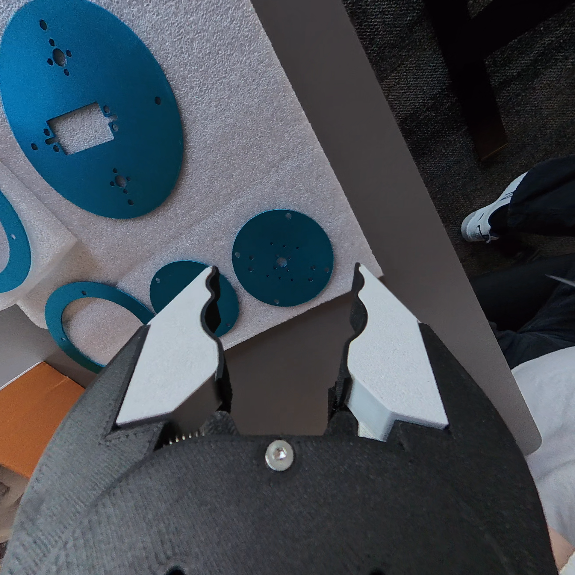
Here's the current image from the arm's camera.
Depth estimate for the spot at pixel (229, 217), please. Give it in centimeters. Round it. Answer in a sentence. Along the camera's viewing axis, the spot at pixel (229, 217) is 18 cm out.
Taking 50 cm as the threshold, is the spot at pixel (236, 322) beyond it from the camera? (Y/N) N
What depth does the camera see the spot at pixel (499, 245) at? Give it in centimeters. Round it. Answer in a sentence. The spot at pixel (499, 245) is at a depth of 83 cm.
Along the camera's viewing axis, how much farther is the spot at pixel (68, 287) than the spot at pixel (181, 105)? Give it in centimeters. Round it. Answer in a sentence. The depth of the spot at pixel (68, 287) exceeds that of the spot at pixel (181, 105) by 7 cm.
